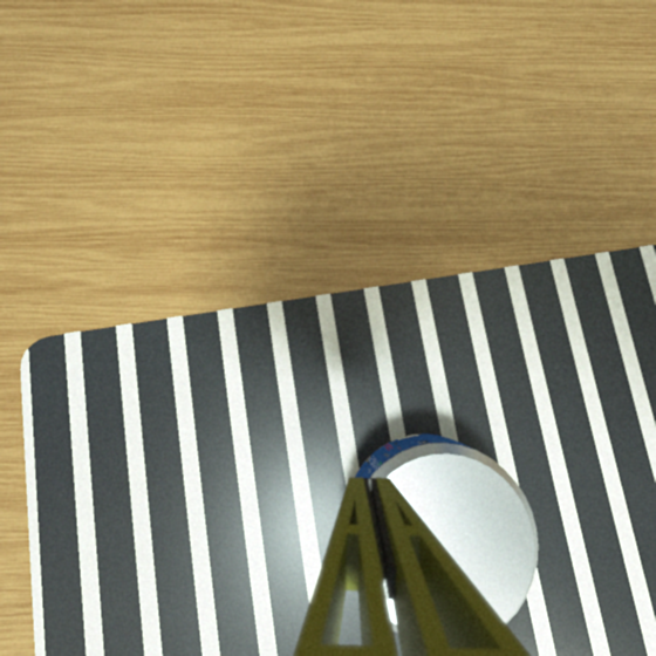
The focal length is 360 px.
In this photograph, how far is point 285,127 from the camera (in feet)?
0.720

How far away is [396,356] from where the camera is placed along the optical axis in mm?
203

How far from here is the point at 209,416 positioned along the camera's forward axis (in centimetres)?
19.5

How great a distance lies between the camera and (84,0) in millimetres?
227

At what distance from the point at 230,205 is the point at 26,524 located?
0.200 metres

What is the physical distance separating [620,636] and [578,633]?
0.073 feet

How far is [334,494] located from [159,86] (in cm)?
26.0

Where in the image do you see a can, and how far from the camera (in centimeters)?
[465,513], 15.9 centimeters

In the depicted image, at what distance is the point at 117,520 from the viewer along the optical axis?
0.187 m

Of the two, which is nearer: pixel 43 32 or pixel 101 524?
pixel 101 524

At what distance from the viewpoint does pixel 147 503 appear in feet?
0.618

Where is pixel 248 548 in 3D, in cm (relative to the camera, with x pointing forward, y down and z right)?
(18.7, 11.4, -4.1)

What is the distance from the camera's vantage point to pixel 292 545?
0.188 m

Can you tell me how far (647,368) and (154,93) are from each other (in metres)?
0.332

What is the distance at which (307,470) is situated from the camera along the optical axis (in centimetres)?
19.3

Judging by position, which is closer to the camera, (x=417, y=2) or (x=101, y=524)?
(x=101, y=524)

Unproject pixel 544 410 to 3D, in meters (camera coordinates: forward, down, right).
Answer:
(0.201, 0.046, 0.120)

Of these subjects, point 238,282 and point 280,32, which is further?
point 280,32
